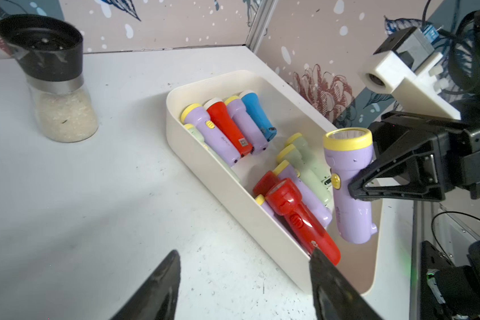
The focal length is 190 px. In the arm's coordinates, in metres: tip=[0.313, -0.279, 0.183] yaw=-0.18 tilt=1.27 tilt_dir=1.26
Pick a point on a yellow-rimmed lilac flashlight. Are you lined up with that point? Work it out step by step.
Yellow-rimmed lilac flashlight: at (348, 171)
Spot straight below the gripper: (185, 306)
Gap right in the image ~ 0.117 m
Gap up in the image ~ 0.088 m
Image right, in the arm's axes = (cos(yaw), sin(yaw)) = (cos(-0.18), sin(-0.18)) = (0.984, -0.179)
Image up, in the arm's axes = (-sin(yaw), cos(yaw)) = (0.179, 0.984)
Move = gap right * image right + gap up * image up = 0.117 * (0.984, -0.179) + 0.088 * (0.179, 0.984) = (0.131, 0.066) m
New position = tip + move = (0.313, -0.279) + (0.131, 0.066) = (0.444, -0.213) m
Length of the move = sqrt(0.131**2 + 0.066**2) = 0.147 m
Lined up (within 0.02 m)? 0.147 >= 0.02, so no
